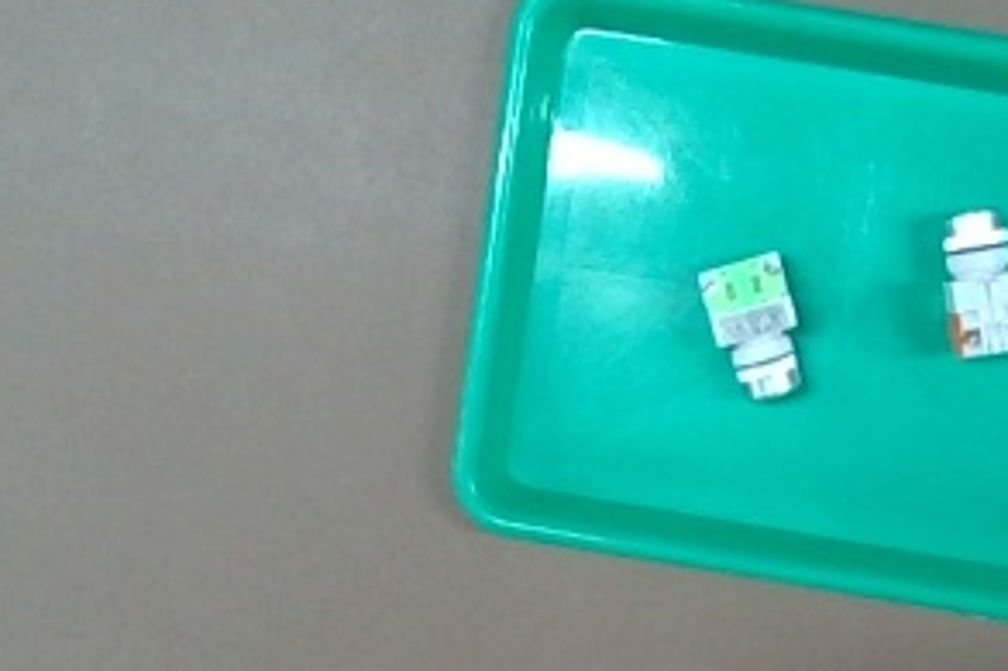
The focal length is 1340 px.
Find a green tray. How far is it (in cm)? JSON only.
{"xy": [689, 132], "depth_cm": 60.7}
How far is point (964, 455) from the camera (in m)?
0.627
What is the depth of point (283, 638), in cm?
65.7
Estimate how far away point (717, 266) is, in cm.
61.7
